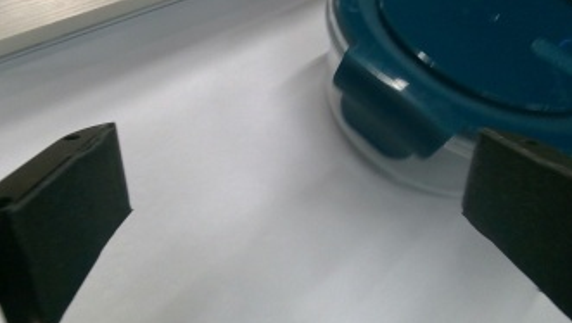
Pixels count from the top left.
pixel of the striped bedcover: Not in the image.
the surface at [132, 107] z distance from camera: 7.6 inches.
